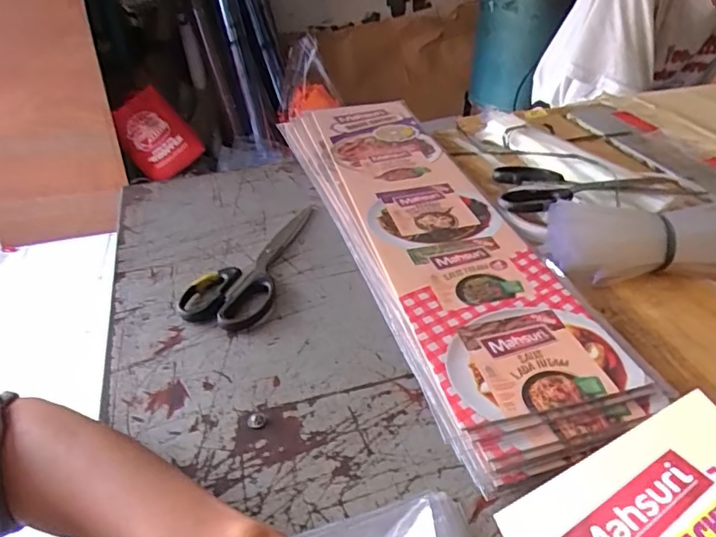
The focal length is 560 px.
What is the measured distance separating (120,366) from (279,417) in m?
0.132

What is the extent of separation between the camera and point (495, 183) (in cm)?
59.1

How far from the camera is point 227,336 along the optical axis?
17.02 inches

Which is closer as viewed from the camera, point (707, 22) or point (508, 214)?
point (508, 214)

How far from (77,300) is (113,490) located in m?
2.089

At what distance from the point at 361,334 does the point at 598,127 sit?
1.696 ft

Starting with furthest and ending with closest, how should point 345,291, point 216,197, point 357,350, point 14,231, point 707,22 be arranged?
1. point 14,231
2. point 707,22
3. point 216,197
4. point 345,291
5. point 357,350

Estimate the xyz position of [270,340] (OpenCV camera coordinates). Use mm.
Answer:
(-67, 55, 426)

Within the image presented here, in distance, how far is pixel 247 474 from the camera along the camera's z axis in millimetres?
331

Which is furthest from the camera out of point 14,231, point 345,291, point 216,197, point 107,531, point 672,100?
point 14,231

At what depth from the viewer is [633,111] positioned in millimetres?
758

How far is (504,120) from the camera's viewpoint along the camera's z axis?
2.250 ft

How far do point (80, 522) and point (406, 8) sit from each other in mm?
2815

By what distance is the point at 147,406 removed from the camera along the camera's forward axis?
377 mm

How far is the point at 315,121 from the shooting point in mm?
723

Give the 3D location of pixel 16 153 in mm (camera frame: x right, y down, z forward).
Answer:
(-1094, -369, 1806)

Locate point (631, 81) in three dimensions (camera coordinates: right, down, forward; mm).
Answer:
(465, -318, 944)

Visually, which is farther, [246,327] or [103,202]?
[103,202]

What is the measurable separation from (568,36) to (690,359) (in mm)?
899

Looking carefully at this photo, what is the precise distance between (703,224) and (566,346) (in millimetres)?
167

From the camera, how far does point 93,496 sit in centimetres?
27.9

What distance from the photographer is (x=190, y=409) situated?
37.2 centimetres

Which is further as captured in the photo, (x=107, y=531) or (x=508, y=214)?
(x=508, y=214)
